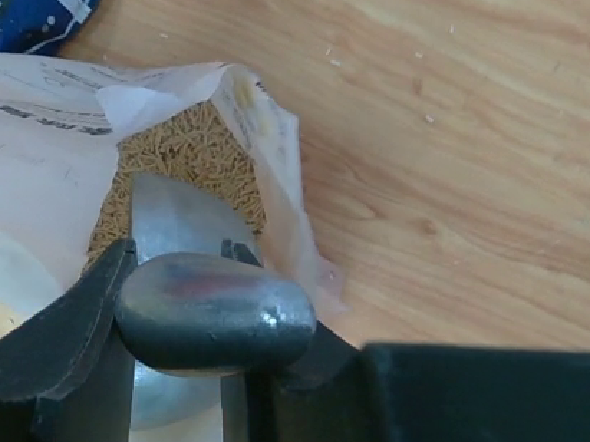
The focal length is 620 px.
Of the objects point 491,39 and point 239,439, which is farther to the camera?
point 491,39

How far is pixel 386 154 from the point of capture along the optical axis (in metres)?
0.38

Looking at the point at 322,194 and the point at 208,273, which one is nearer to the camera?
the point at 208,273

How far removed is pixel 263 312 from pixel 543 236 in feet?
1.10

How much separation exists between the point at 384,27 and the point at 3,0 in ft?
0.74

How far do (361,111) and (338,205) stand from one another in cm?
5.9

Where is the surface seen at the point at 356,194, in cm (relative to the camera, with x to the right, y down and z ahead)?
(3.5, -1.6, 38.1)

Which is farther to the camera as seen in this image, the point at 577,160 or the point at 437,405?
the point at 577,160

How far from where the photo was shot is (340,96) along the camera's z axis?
1.250ft

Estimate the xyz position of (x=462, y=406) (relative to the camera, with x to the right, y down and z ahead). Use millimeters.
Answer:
(9, 10, 35)

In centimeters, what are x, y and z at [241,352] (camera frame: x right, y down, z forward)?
(-0.7, 1.7, 8.3)

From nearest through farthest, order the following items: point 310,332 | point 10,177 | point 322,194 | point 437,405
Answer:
point 437,405
point 310,332
point 10,177
point 322,194

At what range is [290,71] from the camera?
380 millimetres

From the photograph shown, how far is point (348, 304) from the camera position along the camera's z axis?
0.38 metres

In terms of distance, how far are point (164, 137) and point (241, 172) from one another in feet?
0.09

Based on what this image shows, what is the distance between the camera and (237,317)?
0.262 feet

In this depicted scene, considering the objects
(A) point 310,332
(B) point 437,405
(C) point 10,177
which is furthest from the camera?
(C) point 10,177

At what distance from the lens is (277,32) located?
38.0 centimetres

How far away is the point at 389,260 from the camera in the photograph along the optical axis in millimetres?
381

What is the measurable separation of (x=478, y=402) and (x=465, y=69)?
1.223 ft

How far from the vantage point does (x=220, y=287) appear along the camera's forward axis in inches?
3.29

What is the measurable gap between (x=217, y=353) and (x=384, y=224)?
30.6 centimetres

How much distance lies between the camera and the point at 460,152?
1.256 feet
